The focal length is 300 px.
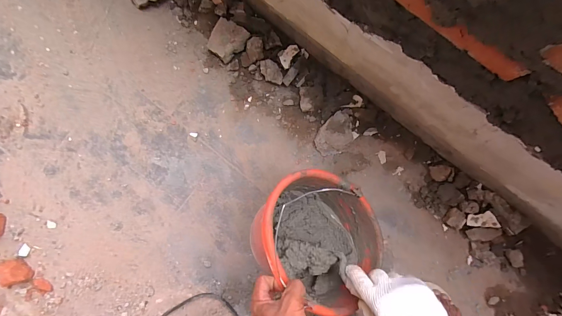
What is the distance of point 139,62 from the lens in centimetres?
73.8

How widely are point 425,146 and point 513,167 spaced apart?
8.76 inches

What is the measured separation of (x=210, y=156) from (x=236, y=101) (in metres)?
0.148

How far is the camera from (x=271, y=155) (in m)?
0.722

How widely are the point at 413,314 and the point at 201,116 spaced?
0.585 meters

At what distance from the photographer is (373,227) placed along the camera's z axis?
1.860 feet

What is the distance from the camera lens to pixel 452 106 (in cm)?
44.9

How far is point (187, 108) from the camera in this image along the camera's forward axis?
0.735 metres

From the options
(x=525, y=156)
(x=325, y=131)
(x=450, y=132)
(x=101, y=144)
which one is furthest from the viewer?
(x=101, y=144)

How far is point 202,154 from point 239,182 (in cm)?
11.2

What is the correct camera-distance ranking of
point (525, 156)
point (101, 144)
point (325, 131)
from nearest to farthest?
point (525, 156) → point (325, 131) → point (101, 144)

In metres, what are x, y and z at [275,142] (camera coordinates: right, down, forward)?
(-0.014, -0.037, 0.722)

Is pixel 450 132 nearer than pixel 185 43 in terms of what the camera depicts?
Yes

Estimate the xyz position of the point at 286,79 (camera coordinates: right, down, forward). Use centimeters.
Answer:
(1.2, -18.1, 69.8)

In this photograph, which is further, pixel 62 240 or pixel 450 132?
pixel 62 240

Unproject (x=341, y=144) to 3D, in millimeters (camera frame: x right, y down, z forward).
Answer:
(139, -30, 693)

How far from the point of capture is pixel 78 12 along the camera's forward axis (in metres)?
0.737

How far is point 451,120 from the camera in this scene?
1.619ft

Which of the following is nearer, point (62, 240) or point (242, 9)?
point (242, 9)

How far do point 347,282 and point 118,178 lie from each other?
0.590 m

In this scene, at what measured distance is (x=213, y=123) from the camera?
0.732 metres

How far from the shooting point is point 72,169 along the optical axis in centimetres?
75.3

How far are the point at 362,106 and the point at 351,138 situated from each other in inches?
2.97
